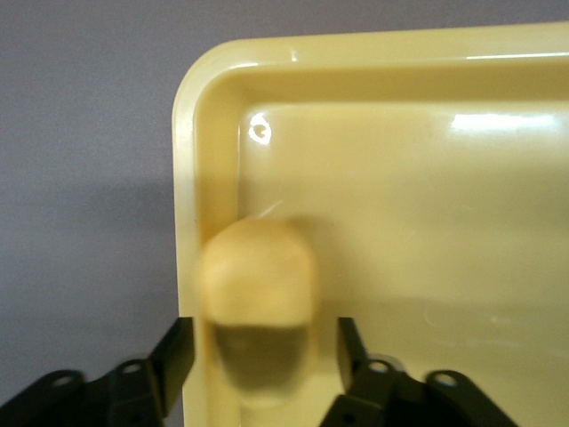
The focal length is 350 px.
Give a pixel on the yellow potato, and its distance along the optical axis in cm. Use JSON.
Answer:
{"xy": [257, 279], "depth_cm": 16.1}

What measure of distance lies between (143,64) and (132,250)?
114mm

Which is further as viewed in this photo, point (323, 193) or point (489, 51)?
point (323, 193)

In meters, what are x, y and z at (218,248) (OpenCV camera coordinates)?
(-0.033, 0.015, 0.165)

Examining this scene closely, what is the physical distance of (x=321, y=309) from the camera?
0.196m

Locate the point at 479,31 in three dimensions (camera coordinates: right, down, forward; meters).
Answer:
(0.081, -0.078, 0.144)

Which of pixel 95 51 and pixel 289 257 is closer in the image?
pixel 289 257

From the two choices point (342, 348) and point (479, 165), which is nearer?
point (342, 348)

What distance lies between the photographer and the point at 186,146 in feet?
0.594

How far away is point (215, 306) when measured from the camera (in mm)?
165

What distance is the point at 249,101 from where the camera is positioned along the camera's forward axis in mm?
191

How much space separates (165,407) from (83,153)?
172mm

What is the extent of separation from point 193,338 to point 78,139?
0.151 meters

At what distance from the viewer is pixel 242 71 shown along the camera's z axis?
17.2cm

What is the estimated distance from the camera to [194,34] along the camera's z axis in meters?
0.188

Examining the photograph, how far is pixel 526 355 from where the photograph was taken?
0.178 metres

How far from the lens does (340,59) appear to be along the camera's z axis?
6.31 inches

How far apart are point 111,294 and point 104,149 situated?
97mm
